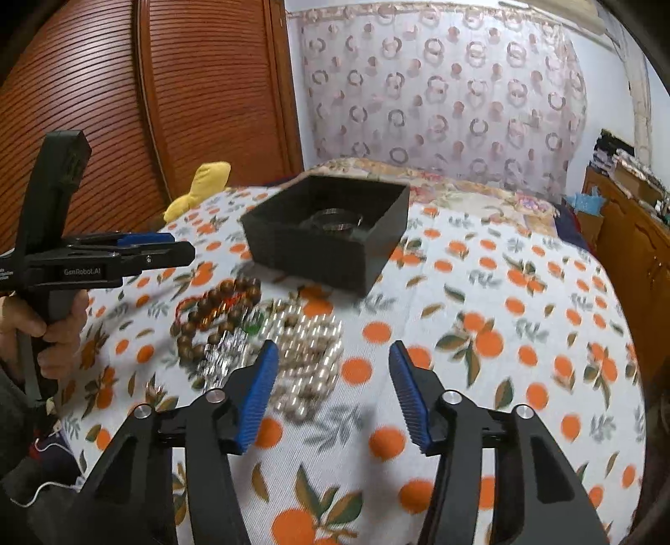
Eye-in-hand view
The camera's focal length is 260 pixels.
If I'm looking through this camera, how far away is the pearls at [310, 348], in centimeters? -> 16
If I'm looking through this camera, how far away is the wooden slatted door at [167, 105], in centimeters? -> 59
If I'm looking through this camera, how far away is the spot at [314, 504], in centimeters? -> 10
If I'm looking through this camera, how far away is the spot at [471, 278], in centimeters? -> 22
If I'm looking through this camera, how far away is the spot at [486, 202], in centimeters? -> 99
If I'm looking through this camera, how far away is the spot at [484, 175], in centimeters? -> 164
